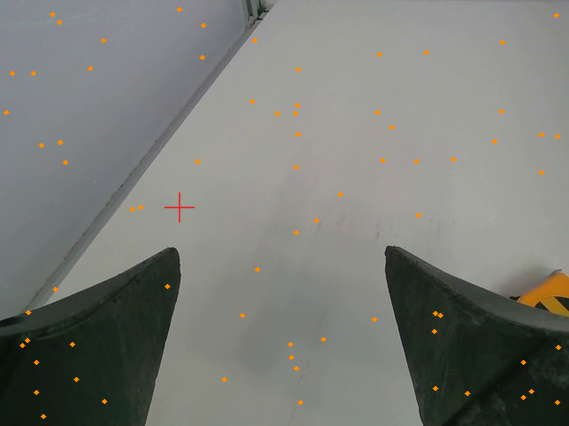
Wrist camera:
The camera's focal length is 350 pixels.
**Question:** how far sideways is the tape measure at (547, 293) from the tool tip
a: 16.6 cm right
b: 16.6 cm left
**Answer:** a

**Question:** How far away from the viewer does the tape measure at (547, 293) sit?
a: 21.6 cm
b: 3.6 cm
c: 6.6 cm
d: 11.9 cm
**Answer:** a

